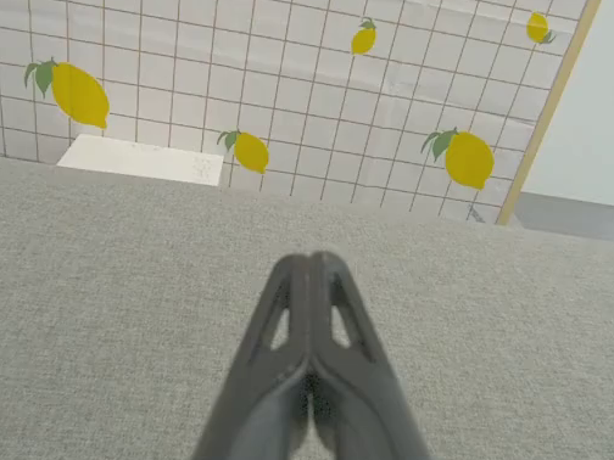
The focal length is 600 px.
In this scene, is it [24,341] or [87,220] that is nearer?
[24,341]

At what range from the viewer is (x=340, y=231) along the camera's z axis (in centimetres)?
38.2

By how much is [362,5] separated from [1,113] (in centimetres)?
55.5

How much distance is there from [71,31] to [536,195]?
88.9cm

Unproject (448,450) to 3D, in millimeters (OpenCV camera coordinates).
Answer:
(57, 89, 240)

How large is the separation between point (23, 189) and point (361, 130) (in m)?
0.622

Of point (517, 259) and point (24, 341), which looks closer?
point (24, 341)

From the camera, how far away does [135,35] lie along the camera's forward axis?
0.820 meters

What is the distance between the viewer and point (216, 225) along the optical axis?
35.8 centimetres

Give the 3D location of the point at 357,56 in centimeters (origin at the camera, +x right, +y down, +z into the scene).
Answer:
(7.1, -24.9, 84.9)

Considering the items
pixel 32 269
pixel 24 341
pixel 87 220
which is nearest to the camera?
pixel 24 341

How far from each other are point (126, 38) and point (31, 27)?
5.19 inches

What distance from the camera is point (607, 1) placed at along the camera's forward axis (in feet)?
3.221

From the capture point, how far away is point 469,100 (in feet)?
2.923

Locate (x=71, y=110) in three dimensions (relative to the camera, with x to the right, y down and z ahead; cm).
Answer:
(-35.4, -18.1, 87.8)

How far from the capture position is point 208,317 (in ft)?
0.923

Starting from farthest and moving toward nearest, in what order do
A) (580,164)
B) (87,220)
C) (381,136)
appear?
(580,164) → (381,136) → (87,220)

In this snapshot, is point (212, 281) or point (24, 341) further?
point (212, 281)

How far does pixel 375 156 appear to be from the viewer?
3.066 feet

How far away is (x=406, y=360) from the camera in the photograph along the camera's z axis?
28.1 cm

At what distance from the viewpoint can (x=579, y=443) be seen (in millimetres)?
257

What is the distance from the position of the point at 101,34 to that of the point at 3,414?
28.14 inches

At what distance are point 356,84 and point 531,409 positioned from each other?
26.44 inches
